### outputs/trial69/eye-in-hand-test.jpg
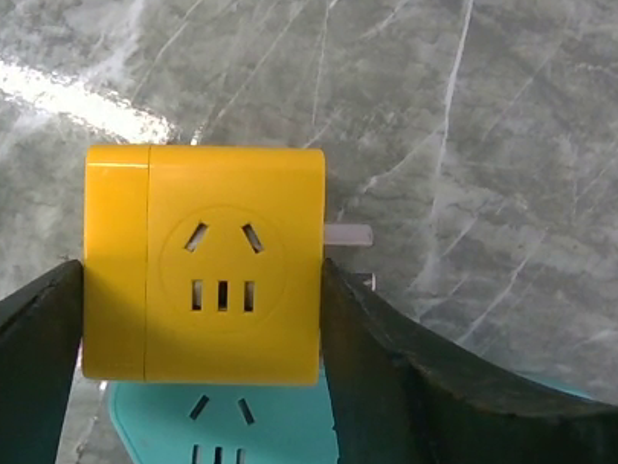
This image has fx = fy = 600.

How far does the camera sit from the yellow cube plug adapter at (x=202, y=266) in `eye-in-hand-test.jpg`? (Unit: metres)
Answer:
0.145
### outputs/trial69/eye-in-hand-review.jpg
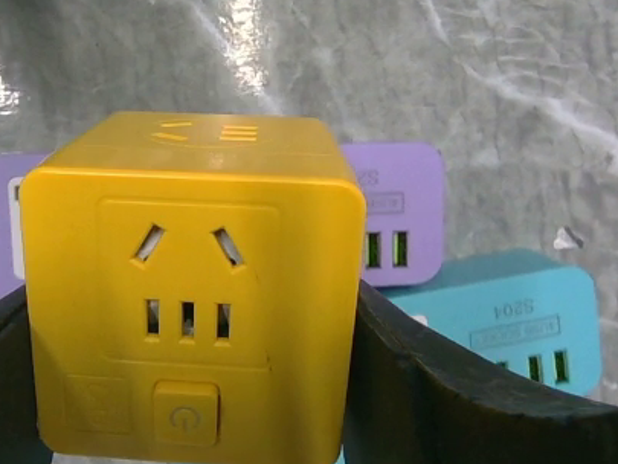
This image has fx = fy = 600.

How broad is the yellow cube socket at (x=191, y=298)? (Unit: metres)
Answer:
0.057
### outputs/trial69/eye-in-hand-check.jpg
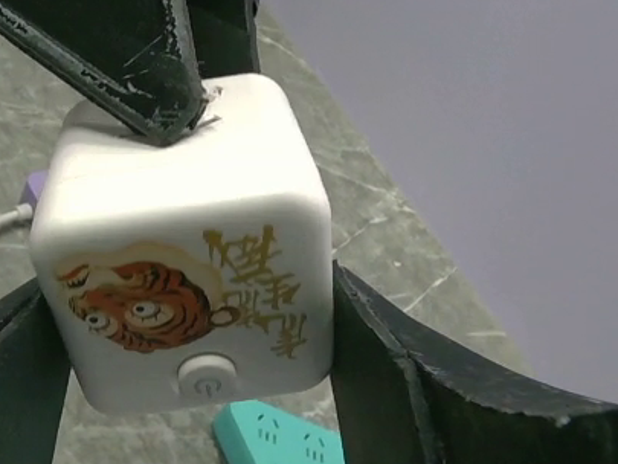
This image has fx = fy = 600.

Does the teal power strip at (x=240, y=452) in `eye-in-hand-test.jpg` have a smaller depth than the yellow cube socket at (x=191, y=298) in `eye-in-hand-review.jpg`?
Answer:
No.
